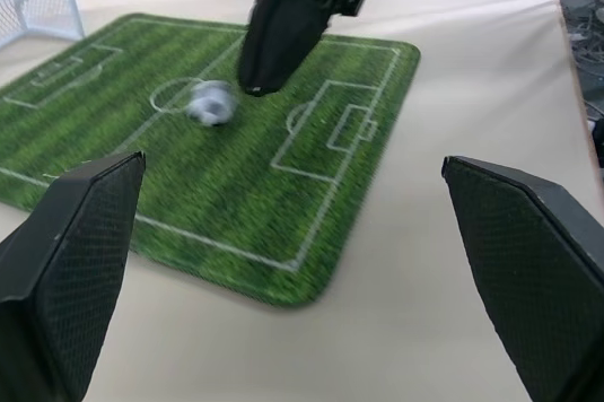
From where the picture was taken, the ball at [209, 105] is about 22 cm away.
